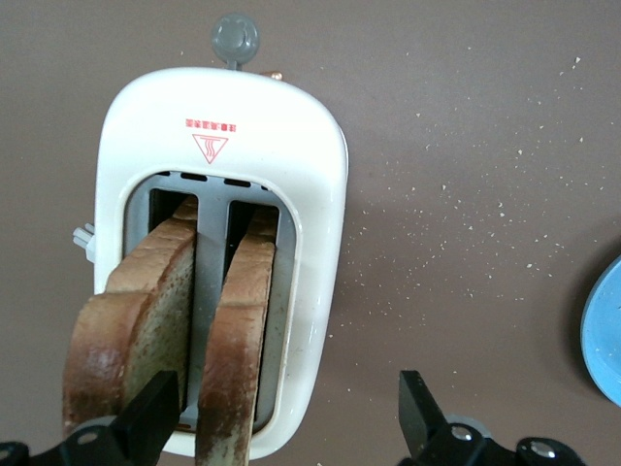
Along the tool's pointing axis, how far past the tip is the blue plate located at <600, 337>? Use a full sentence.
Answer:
Depth-wise, along the approach, the blue plate lies in front of the fingers by 181 mm.
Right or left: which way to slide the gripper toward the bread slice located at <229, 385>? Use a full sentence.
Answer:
To grasp the bread slice located at <229, 385>, the jaws have to slide left.
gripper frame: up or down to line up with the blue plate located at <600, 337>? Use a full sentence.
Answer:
To aim directly at the blue plate located at <600, 337>, the end effector must shift, in its own frame, down.
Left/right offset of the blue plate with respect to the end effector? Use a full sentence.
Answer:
The off-center distance of the blue plate from the gripper centerline is 278 mm right.
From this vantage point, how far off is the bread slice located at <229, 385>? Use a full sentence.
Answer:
The depth of the bread slice located at <229, 385> is 124 mm.
